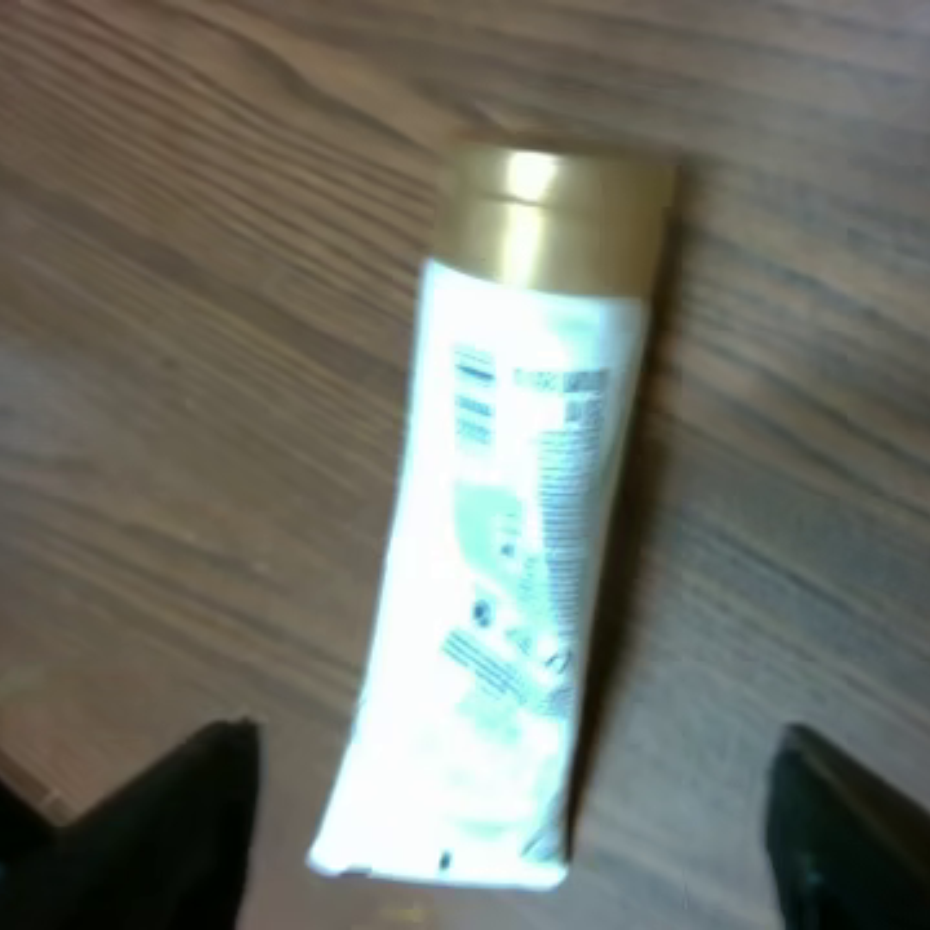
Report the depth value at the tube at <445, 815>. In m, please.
0.222m.
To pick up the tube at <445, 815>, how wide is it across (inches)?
2.0in.
